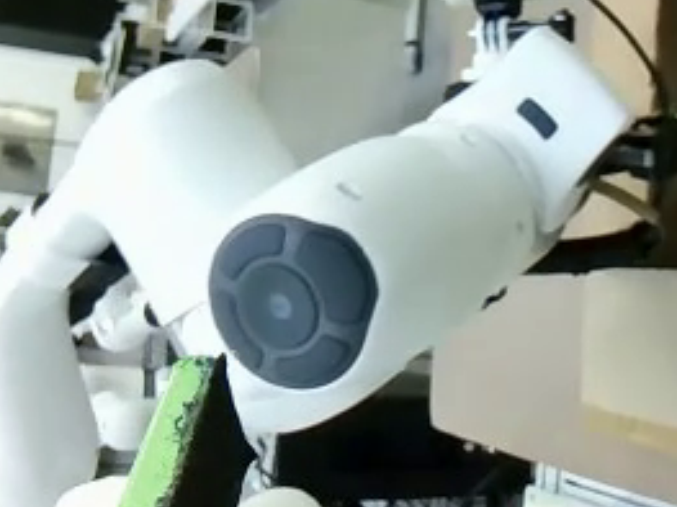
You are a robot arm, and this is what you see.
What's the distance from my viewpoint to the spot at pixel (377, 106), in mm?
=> 3241 millimetres.
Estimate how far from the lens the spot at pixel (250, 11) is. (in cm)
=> 481.2 centimetres.
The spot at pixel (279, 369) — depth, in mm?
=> 342 millimetres.
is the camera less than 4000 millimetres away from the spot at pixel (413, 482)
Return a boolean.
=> True
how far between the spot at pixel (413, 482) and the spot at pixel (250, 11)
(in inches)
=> 131.3 inches.
